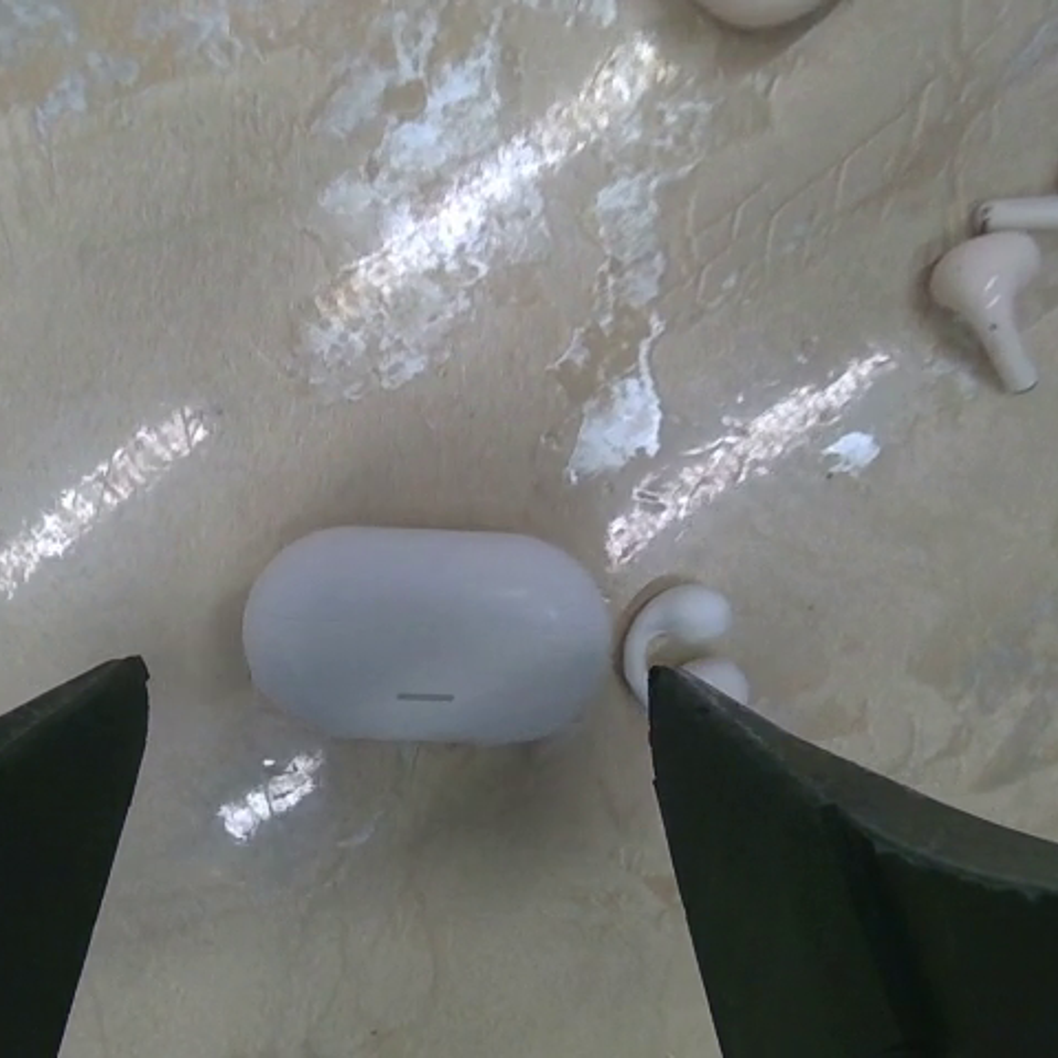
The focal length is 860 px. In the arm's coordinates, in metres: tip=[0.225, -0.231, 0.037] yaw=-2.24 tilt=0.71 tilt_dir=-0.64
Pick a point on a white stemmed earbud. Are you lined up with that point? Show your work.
White stemmed earbud: pixel (979, 281)
Spot straight below the gripper: (395, 671)
Gap right in the image ~ 0.105 m
Gap up in the image ~ 0.070 m
Image right, in the arm's axes = (cos(yaw), sin(yaw)) = (cos(-2.24), sin(-2.24)) = (-0.620, -0.784)
Image up, in the arm's axes = (-sin(yaw), cos(yaw)) = (0.784, -0.620)
Move = gap right * image right + gap up * image up = 0.105 * (-0.620, -0.784) + 0.070 * (0.784, -0.620) = (-0.010, -0.126) m
Goal = tip + move = (0.225, -0.231) + (-0.010, -0.126) = (0.215, -0.357) m
Distance to move = sqrt((-0.010)**2 + (-0.126)**2) = 0.126 m
Lined up (within 0.02 m)? 0.126 >= 0.02, so no
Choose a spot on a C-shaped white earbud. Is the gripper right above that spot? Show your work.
C-shaped white earbud: pixel (688, 616)
Spot straight below the gripper: (395, 671)
Gap right in the image ~ 0.056 m
Gap up in the image ~ 0.007 m
Image right, in the arm's axes = (cos(yaw), sin(yaw)) = (cos(-2.24), sin(-2.24)) = (-0.620, -0.784)
Image up, in the arm's axes = (-sin(yaw), cos(yaw)) = (0.784, -0.620)
Move = gap right * image right + gap up * image up = 0.056 * (-0.620, -0.784) + 0.007 * (0.784, -0.620) = (-0.029, -0.048) m
Goal = tip + move = (0.225, -0.231) + (-0.029, -0.048) = (0.196, -0.279) m
Distance to move = sqrt((-0.029)**2 + (-0.048)**2) = 0.056 m
Lined up (within 0.02 m)? 0.056 >= 0.02, so no
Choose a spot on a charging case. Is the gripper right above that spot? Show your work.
Charging case: pixel (380, 633)
Spot straight below the gripper: (395, 671)
Gap right in the image ~ -0.003 m
Gap up in the image ~ 0.007 m
Image right, in the arm's axes = (cos(yaw), sin(yaw)) = (cos(-2.24), sin(-2.24)) = (-0.620, -0.784)
Image up, in the arm's axes = (-sin(yaw), cos(yaw)) = (0.784, -0.620)
Move = gap right * image right + gap up * image up = -0.003 * (-0.620, -0.784) + 0.007 * (0.784, -0.620) = (0.007, -0.002) m
Goal = tip + move = (0.225, -0.231) + (0.007, -0.002) = (0.232, -0.233) m
Distance to move = sqrt(0.007**2 + (-0.002)**2) = 0.007 m
Lined up (within 0.02 m)? 0.007 < 0.02, so yes
